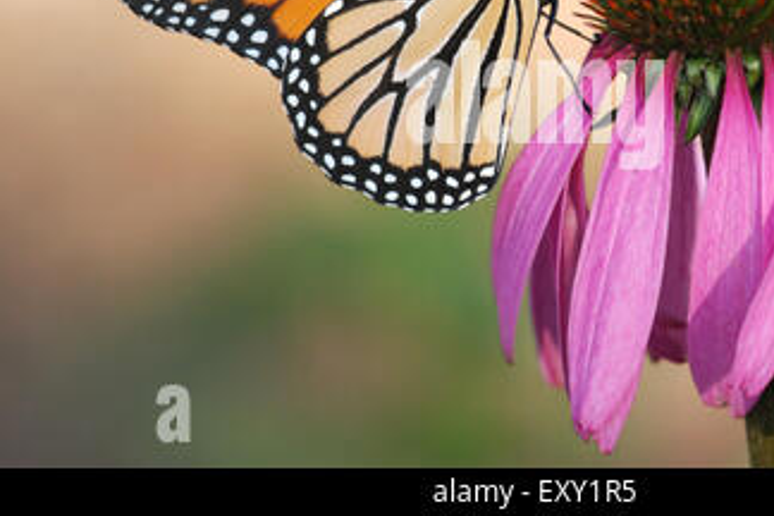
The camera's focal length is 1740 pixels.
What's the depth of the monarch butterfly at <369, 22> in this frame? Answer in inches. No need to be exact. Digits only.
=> 10
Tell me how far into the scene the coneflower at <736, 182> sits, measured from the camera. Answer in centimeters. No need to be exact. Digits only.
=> 19
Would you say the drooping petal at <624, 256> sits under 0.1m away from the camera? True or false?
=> False
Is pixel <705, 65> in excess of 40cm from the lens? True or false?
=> False
